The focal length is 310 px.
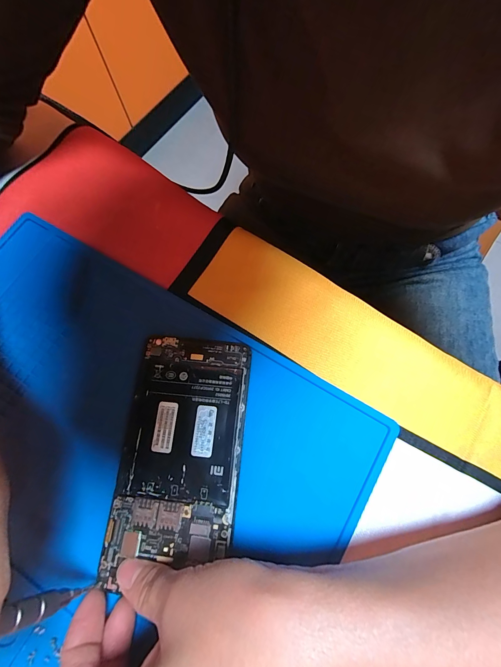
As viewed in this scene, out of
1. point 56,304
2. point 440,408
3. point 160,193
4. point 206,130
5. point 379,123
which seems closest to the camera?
point 379,123

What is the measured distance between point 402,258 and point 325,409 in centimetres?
25.6

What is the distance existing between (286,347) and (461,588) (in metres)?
0.142

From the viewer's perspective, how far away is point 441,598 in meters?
0.114

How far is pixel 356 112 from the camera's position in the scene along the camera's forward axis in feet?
0.590

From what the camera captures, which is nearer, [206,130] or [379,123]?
[379,123]

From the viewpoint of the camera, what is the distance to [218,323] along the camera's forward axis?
22.0cm

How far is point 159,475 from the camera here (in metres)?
0.191

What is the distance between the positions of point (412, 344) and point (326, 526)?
0.129 meters

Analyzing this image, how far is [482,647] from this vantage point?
103mm

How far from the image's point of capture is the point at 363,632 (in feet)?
0.341

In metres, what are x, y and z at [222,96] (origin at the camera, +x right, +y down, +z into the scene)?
(-0.018, -0.150, 0.199)

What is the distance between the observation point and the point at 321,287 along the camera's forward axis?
229 millimetres

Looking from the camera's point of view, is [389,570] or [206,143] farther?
[206,143]

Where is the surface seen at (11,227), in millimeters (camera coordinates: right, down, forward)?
(-189, -84, 248)

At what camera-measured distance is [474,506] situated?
0.185m

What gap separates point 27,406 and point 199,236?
169 mm

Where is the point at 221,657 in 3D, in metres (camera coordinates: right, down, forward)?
(-0.010, 0.110, 0.106)

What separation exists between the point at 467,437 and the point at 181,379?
186mm

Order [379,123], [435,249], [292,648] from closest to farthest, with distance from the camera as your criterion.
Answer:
[292,648], [379,123], [435,249]

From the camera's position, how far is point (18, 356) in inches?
8.66

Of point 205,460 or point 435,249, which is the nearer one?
point 205,460
